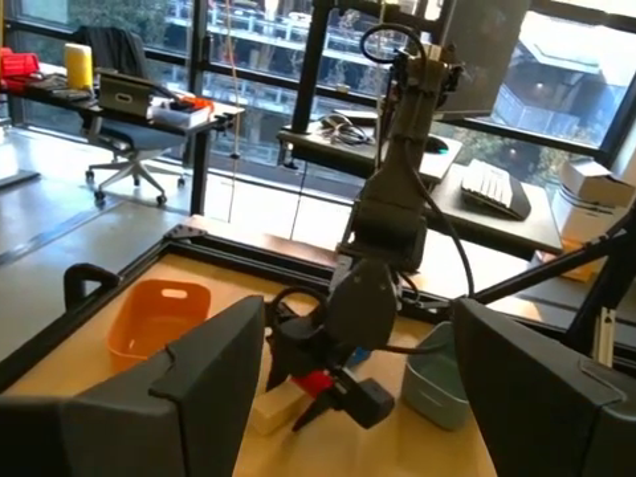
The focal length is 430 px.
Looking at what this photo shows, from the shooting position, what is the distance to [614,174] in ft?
10.05

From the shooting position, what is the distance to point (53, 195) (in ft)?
9.61

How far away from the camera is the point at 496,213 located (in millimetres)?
1142

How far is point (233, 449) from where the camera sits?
3.21 inches

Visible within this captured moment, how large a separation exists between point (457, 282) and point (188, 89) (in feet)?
10.74

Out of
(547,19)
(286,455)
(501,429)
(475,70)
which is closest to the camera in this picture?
(501,429)

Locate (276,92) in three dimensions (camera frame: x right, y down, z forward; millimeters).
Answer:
(-333, -1168, 3428)

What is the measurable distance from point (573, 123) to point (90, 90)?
10.723 feet

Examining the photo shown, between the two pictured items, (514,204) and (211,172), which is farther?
(211,172)

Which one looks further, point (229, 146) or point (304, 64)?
point (229, 146)

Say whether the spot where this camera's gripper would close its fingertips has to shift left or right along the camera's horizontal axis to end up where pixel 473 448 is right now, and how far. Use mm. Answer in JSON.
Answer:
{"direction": "right", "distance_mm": 178}

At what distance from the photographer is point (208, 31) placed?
3398mm

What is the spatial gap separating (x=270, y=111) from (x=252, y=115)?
164 millimetres

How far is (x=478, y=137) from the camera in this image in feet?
11.06

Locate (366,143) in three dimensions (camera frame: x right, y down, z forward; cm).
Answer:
(13.8, -27.0, 122.7)

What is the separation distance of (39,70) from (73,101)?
530 millimetres

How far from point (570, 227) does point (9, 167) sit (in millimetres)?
4192

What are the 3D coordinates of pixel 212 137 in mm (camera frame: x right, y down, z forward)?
(-583, -561, 2379)

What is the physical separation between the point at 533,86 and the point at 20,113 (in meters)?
4.21

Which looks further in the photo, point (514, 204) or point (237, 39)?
point (237, 39)

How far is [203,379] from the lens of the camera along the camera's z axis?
0.213 ft

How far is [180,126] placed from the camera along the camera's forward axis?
1961mm

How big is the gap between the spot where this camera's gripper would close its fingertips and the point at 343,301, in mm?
276

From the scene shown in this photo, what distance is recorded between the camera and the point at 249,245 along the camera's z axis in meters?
0.83

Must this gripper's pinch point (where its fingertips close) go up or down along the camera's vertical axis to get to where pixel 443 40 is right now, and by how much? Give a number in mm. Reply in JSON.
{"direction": "up", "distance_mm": 436}

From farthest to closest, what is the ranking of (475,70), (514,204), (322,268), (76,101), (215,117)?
(215,117), (76,101), (514,204), (475,70), (322,268)

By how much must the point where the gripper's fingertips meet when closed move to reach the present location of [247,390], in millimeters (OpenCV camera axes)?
(-25, 11, -22)
